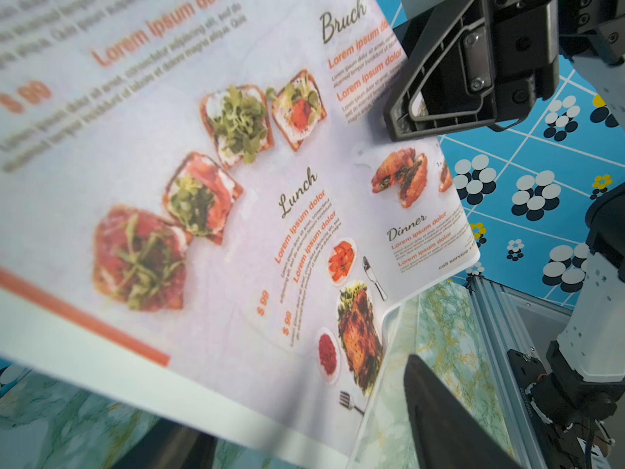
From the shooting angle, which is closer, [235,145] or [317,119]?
[235,145]

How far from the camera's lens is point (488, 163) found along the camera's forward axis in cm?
59.5

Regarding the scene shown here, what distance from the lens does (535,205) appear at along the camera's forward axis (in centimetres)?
62.1

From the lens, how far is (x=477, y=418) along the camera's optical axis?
46.3cm

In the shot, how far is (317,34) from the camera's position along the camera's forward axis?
0.355 feet

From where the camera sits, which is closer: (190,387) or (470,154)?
(190,387)

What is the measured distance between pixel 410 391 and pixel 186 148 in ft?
0.34

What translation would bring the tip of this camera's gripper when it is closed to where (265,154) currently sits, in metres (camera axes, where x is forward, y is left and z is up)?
(0.006, 0.019, 0.076)

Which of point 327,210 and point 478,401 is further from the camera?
point 478,401

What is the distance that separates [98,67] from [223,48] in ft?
0.13

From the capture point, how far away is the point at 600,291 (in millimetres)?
360

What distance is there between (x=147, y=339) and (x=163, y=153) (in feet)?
0.15

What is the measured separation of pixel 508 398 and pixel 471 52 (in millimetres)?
596

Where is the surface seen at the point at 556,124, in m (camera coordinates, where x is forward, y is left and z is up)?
(0.526, -0.498, 0.212)

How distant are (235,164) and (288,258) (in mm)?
44

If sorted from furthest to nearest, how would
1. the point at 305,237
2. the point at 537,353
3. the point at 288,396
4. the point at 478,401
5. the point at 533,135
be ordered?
the point at 537,353, the point at 533,135, the point at 478,401, the point at 305,237, the point at 288,396

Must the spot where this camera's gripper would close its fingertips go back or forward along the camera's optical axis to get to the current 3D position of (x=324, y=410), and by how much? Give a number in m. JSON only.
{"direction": "forward", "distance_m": 0.028}

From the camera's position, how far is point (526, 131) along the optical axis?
21.44 inches

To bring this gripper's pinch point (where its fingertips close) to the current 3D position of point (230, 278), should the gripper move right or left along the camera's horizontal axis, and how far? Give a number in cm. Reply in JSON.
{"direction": "left", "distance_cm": 2.7}

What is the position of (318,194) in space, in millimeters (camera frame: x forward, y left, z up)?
(132, -3, 20)

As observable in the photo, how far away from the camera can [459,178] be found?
0.63 metres

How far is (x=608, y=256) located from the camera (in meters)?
0.34

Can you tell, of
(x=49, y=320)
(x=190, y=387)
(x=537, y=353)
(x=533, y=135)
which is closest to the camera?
(x=49, y=320)

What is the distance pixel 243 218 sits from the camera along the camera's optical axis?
0.310 feet

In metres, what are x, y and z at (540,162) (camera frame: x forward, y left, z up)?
(0.569, -0.499, 0.149)

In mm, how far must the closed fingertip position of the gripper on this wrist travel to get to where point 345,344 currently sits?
55

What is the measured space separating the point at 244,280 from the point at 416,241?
12.8 centimetres
